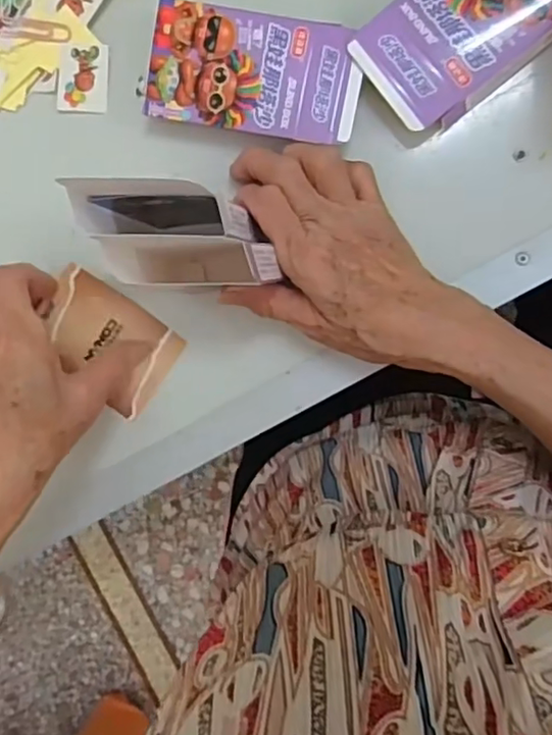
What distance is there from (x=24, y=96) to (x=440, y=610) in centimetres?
37.1

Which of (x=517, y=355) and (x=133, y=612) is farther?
(x=133, y=612)

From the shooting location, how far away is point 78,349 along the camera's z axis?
0.389m

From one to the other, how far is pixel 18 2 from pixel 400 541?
38.0cm

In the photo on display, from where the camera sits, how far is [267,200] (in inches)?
13.05

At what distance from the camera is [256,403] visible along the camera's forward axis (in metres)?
0.385

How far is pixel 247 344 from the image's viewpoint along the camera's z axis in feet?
1.258

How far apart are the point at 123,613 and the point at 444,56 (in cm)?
102.5

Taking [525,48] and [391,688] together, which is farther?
[525,48]

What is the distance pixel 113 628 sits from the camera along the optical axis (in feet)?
3.624

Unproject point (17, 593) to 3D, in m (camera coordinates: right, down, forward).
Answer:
(-0.451, 0.389, 1.138)

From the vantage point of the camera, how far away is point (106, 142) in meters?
0.382

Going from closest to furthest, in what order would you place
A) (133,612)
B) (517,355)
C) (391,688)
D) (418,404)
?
(391,688), (517,355), (418,404), (133,612)

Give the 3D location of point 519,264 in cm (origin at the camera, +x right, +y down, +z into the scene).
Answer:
(13.7, -6.0, 35.2)

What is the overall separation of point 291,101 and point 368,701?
290 millimetres

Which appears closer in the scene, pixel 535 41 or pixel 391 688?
pixel 391 688

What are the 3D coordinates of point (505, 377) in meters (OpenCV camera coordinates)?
(0.115, 0.003, 0.318)

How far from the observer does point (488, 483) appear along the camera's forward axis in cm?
37.7

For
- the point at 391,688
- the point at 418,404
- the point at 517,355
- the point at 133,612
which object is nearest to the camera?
the point at 391,688

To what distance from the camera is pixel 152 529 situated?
1.089 metres

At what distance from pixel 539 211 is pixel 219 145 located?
0.620 feet

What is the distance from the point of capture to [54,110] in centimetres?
38.6
